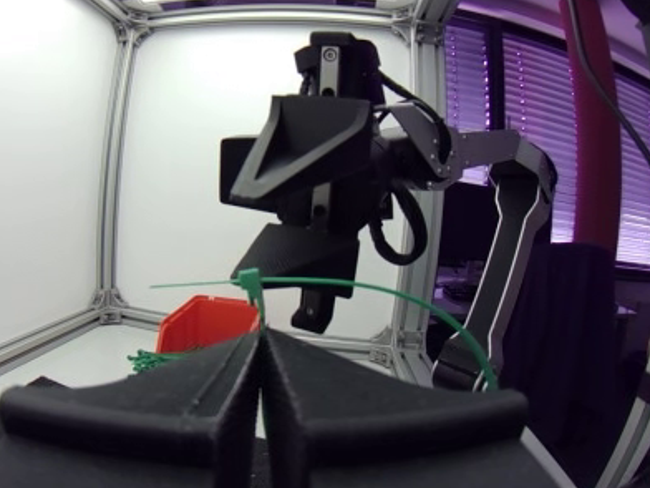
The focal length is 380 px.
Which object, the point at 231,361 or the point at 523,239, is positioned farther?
the point at 523,239

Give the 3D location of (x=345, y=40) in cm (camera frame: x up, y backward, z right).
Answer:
(9.6, -16.1, 1.3)

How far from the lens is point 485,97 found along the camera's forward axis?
7.860 feet

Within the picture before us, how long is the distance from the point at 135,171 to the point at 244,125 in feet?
0.957

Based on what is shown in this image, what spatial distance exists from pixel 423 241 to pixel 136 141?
2.596 feet

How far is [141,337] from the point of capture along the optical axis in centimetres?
75.4

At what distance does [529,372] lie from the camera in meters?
0.917

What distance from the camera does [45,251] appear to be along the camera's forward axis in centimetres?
60.8

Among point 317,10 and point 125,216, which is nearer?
point 317,10

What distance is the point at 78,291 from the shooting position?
0.732 m

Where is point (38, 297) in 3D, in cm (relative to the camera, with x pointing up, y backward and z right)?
(-11.5, -59.1, -56.8)

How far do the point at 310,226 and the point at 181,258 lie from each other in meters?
0.709

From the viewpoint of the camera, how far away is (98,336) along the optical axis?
70.9cm

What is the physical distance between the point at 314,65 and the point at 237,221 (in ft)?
1.990

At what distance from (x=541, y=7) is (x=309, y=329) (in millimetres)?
3196

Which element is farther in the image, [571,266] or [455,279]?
[455,279]

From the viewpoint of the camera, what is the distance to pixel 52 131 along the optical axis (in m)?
0.582

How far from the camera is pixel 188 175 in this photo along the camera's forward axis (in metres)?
0.807

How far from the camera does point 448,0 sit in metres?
0.609

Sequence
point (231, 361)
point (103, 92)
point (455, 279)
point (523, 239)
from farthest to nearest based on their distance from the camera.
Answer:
1. point (455, 279)
2. point (103, 92)
3. point (523, 239)
4. point (231, 361)

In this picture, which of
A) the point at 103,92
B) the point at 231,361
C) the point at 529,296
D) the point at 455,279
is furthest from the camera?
the point at 455,279

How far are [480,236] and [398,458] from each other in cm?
197.5

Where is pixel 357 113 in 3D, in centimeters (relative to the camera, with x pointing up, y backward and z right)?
(5.8, -16.3, 1.6)
